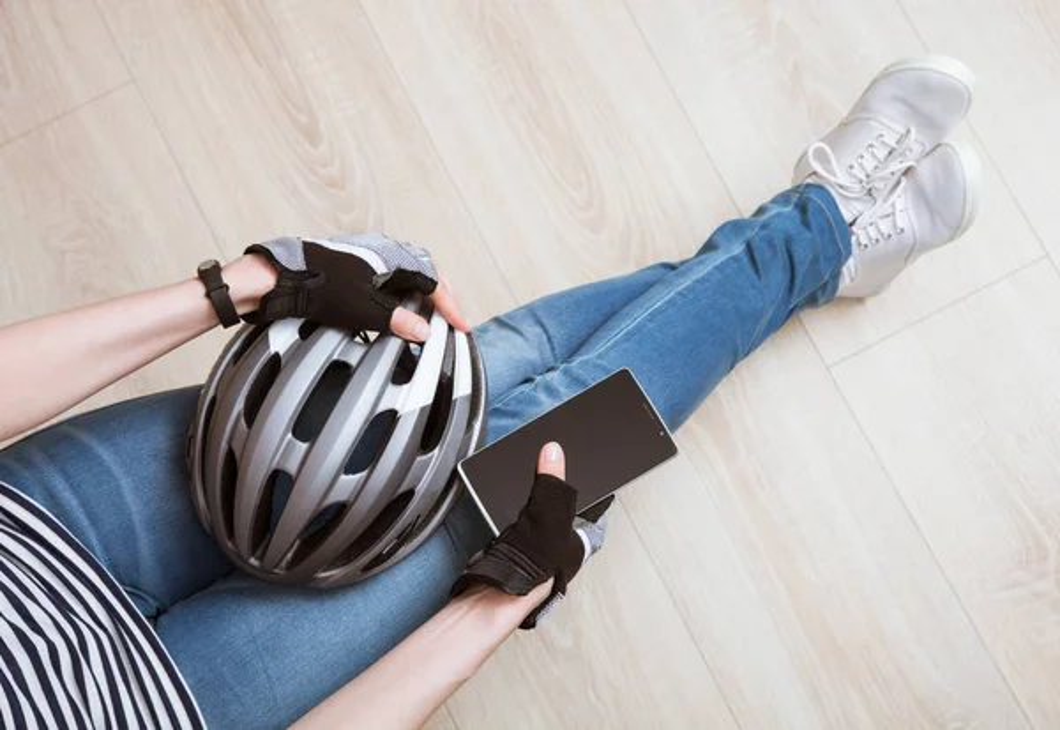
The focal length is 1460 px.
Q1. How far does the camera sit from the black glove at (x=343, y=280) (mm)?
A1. 1053 mm.

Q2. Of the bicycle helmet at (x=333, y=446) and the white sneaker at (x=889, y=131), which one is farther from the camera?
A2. The white sneaker.

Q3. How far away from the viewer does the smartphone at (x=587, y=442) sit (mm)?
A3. 1144 mm.

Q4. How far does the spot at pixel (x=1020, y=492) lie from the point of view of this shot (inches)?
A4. 53.4 in.

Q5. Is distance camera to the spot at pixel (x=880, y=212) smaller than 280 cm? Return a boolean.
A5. True

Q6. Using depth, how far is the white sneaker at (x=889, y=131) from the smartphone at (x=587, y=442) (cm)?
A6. 44.2 cm.

